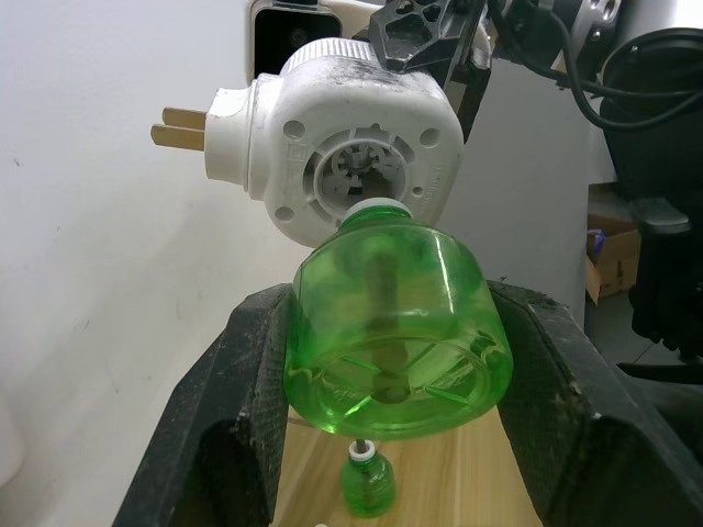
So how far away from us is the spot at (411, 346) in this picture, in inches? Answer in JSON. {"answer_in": 2.9}
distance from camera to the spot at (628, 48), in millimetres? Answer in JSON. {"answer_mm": 233}
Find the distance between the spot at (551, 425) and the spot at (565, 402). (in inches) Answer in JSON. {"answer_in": 0.2}
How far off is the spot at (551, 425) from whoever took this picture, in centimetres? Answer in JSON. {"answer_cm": 6.4}
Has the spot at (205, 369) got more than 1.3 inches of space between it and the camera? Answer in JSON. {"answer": true}
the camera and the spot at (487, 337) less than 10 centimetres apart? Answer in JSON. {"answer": true}
